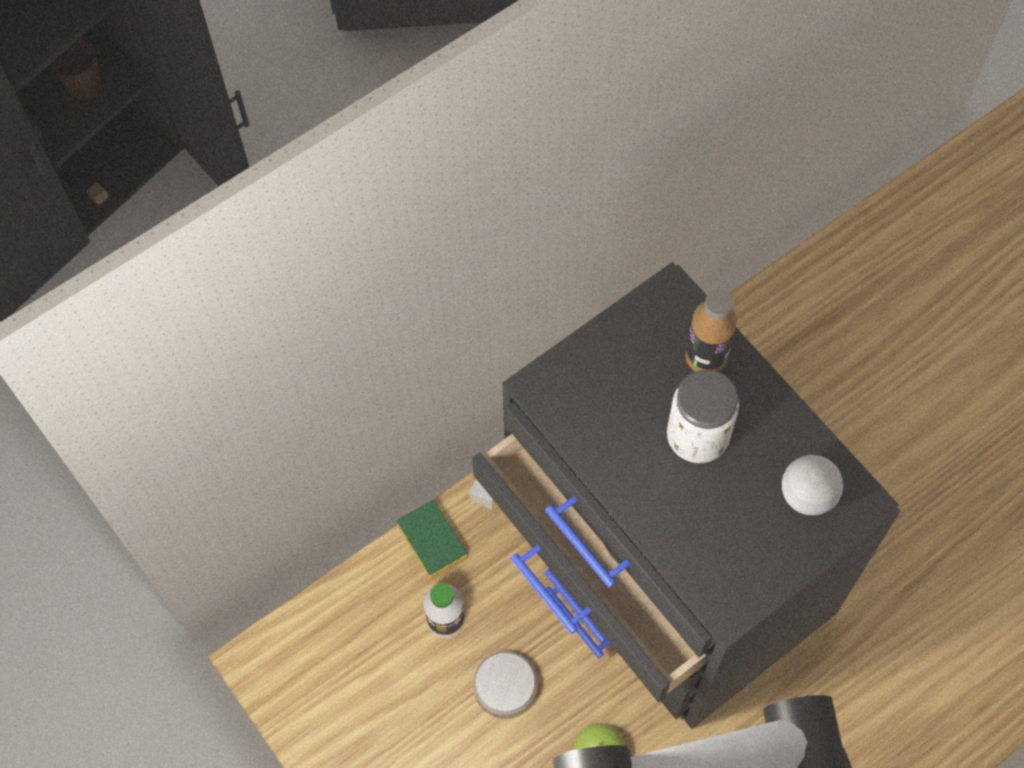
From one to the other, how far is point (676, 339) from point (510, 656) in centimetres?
52.2

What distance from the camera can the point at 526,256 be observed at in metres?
2.600

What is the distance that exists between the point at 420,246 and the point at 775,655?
740mm

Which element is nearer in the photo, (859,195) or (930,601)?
(930,601)

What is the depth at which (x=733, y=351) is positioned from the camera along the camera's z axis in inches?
77.12

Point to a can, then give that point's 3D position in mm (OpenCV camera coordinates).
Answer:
[505,684], at (-9, 396, 2200)

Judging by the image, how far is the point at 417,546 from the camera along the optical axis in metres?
2.282

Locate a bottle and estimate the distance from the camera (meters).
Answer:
[444,610], 2.171 meters

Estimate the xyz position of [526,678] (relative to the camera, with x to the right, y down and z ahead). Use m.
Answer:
(0.019, 0.389, 2.203)

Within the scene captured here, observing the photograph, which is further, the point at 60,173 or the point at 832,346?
the point at 60,173

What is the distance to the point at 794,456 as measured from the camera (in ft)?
6.252

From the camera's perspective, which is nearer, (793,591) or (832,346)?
(793,591)

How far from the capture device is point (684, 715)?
2202mm

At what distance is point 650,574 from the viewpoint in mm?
1868

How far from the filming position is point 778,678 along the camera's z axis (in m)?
2.234

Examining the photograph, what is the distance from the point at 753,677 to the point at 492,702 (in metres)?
0.347

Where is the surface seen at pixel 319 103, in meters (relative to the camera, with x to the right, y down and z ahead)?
(-0.399, -0.582, 3.460)

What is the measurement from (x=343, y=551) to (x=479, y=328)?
0.599 metres

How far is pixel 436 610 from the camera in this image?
2.173m
